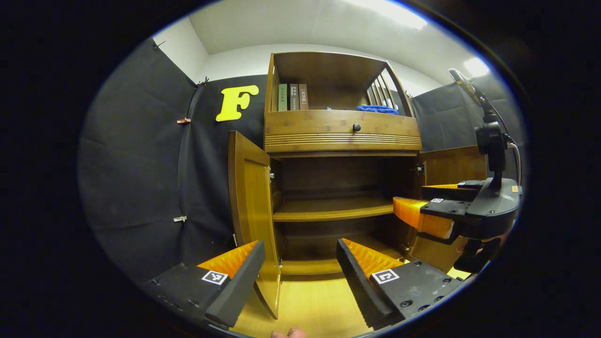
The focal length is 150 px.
the camera and the wooden shoe cabinet located at column 338, row 136 less than 20 cm apart? no
Verify: the blue cloth located at column 378, row 109 has smaller depth from the camera than the dark knob located at column 356, row 127. no
i need the depth for the surface at column 312, row 249 It's about 67.0 cm away.
How far apart, point to point, are the surface at column 395, row 169 and the dark knob located at column 356, row 127? That's roughly 36.4 cm.
